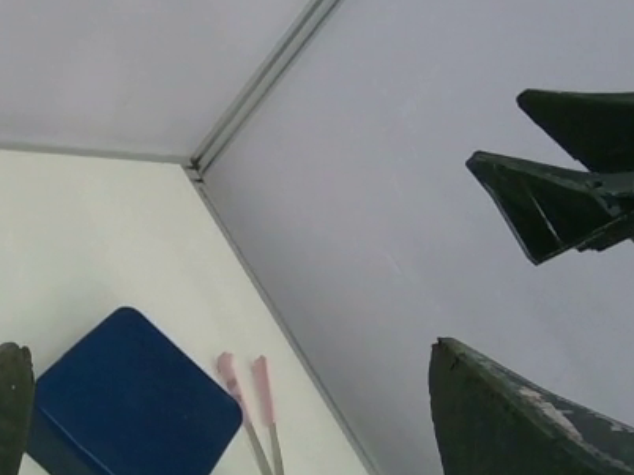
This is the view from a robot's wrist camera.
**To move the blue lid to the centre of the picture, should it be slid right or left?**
right

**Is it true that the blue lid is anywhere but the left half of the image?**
no

